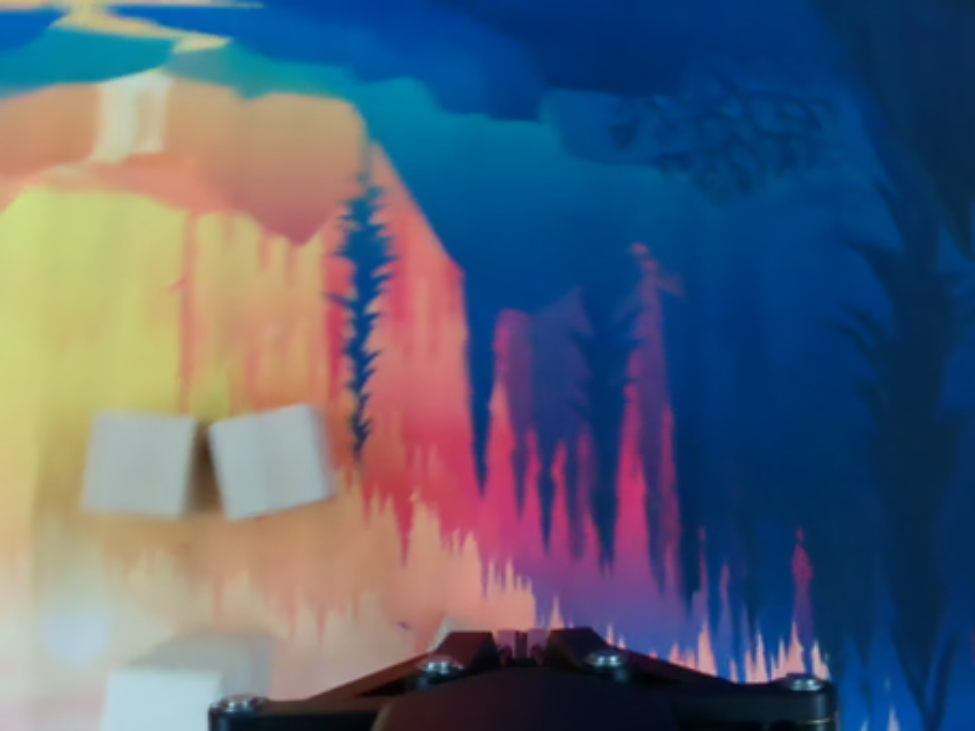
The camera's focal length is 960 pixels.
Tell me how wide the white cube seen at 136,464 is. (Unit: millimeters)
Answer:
Approx. 31 mm.
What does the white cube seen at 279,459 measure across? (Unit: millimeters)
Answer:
Approx. 34 mm.
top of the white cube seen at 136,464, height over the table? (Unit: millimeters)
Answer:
Approx. 29 mm.
